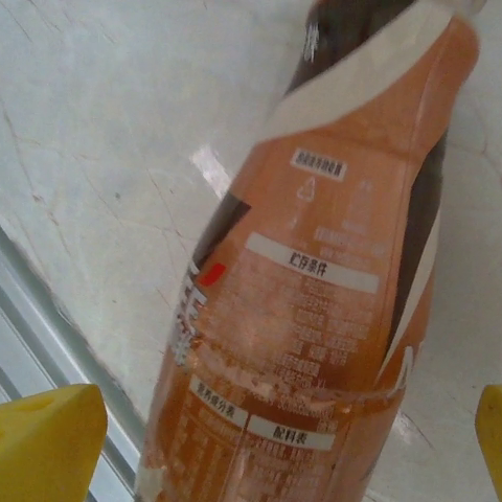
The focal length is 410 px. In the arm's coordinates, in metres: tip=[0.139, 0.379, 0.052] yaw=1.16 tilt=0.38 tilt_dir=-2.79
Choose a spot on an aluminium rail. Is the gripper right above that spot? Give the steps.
Aluminium rail: pixel (18, 314)
Spot straight below the gripper: (291, 407)
Offset right in the image ~ -0.130 m
Offset up in the image ~ -0.003 m
Image right, in the arm's axes = (cos(yaw), sin(yaw)) = (cos(1.16), sin(1.16)) = (0.399, 0.917)
Image up, in the arm's axes = (-sin(yaw), cos(yaw)) = (-0.917, 0.399)
Move = offset right * image right + offset up * image up = -0.130 * (0.399, 0.917) + (-0.003) * (-0.917, 0.399) = (-0.049, -0.120) m
Goal = tip + move = (0.139, 0.379) + (-0.049, -0.120) = (0.090, 0.259) m
Distance to move = sqrt((-0.049)**2 + (-0.120)**2) = 0.130 m
Lined up (within 0.02 m)? 0.130 >= 0.02, so no
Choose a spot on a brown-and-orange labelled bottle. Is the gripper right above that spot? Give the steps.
Brown-and-orange labelled bottle: pixel (321, 272)
Spot straight below the gripper: (291, 407)
Offset right in the image ~ 0.009 m
Offset up in the image ~ 0.034 m
Image right, in the arm's axes = (cos(yaw), sin(yaw)) = (cos(1.16), sin(1.16)) = (0.399, 0.917)
Image up, in the arm's axes = (-sin(yaw), cos(yaw)) = (-0.917, 0.399)
Move = offset right * image right + offset up * image up = 0.009 * (0.399, 0.917) + 0.034 * (-0.917, 0.399) = (-0.028, 0.022) m
Goal = tip + move = (0.139, 0.379) + (-0.028, 0.022) = (0.111, 0.401) m
Distance to move = sqrt((-0.028)**2 + 0.022**2) = 0.036 m
Lined up (within 0.02 m)? 0.036 >= 0.02, so no
